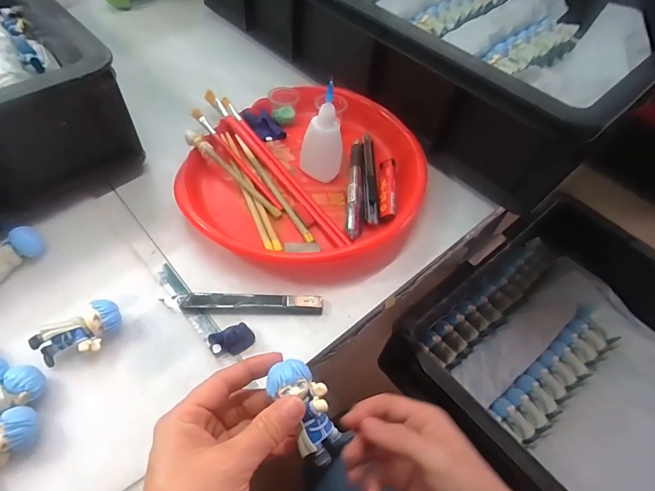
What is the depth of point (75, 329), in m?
0.300
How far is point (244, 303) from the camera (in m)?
0.343
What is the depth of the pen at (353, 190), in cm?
42.0
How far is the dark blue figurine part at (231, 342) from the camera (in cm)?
32.5
